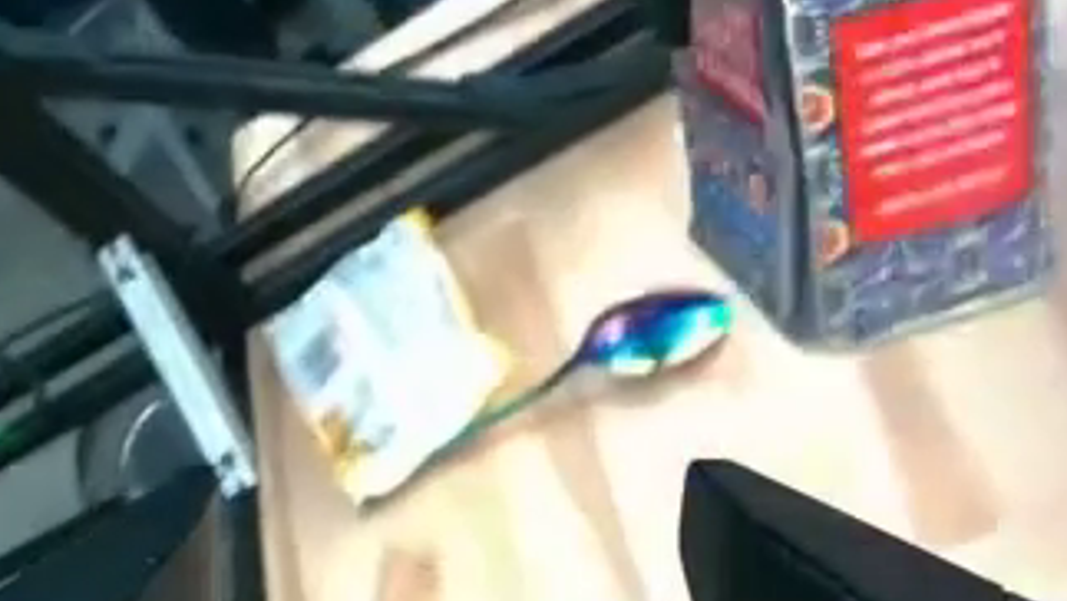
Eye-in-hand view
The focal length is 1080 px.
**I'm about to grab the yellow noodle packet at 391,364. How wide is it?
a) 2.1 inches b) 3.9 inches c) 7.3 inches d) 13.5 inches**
b

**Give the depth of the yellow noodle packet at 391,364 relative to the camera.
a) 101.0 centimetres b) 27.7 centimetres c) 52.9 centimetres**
c

